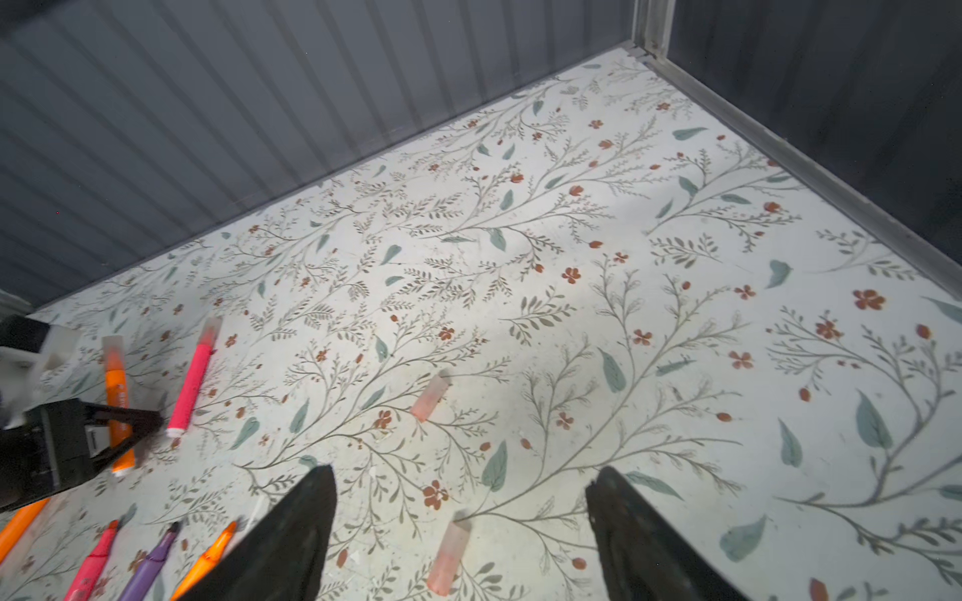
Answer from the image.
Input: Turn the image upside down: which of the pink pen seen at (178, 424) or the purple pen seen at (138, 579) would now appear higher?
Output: The purple pen
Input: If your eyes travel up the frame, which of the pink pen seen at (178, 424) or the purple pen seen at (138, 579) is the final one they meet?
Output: The pink pen
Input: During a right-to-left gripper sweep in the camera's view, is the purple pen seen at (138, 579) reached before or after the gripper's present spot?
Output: After
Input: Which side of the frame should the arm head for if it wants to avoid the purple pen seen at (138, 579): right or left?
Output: Right
